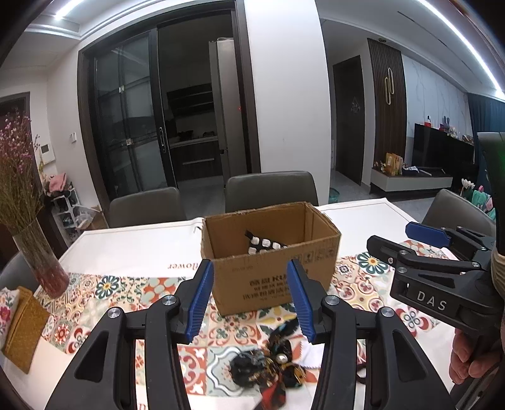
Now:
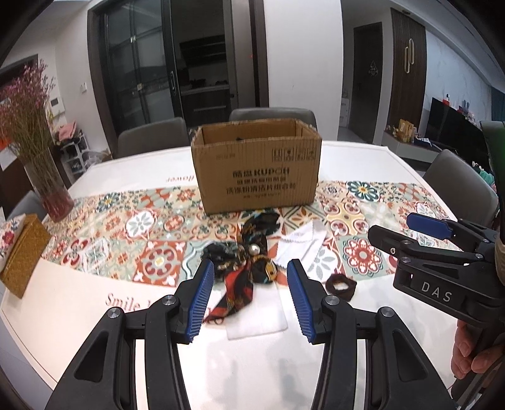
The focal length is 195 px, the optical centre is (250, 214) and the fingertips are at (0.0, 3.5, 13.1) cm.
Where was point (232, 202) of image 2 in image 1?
[249, 304]
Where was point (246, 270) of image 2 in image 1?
[279, 384]
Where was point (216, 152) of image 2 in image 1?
[232, 265]
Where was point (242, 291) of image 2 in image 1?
[277, 400]
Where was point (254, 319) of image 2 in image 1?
out of view
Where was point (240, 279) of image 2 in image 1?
[275, 394]
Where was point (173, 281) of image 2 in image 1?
[201, 390]
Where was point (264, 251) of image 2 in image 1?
[289, 355]
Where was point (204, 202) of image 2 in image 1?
[219, 308]
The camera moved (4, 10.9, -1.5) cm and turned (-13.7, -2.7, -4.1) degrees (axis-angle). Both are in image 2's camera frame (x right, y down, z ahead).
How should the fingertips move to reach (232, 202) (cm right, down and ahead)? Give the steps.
Match in image 1: (249, 304)
Lens distortion: too large to triangulate
Depth ≈ 38.2 cm
Right of the camera = (x − centre x) × depth / focal length = (232 − 250) × 38.2 / 195 = -3.5 cm
Down from the camera = (y − centre y) × depth / focal length = (202 − 214) × 38.2 / 195 = -2.4 cm
Offset = (right, down, depth) − fingertips = (-3.5, -2.4, 38.2) − (0.0, 3.5, 13.1) = (-3.5, -5.9, 25.1) cm
Is that point where the fingertips would close? no
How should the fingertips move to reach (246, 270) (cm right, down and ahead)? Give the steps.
Match in image 1: (279, 384)
Lens distortion: too large to triangulate
Depth ≈ 25.2 cm
Right of the camera ≈ -0.5 cm
Down from the camera ≈ 7.5 cm
Offset = (right, down, depth) − fingertips = (-0.5, 7.5, 25.2) − (0.0, 3.5, 13.1) = (-0.5, 4.0, 12.1) cm
Is that point where the fingertips would close? no
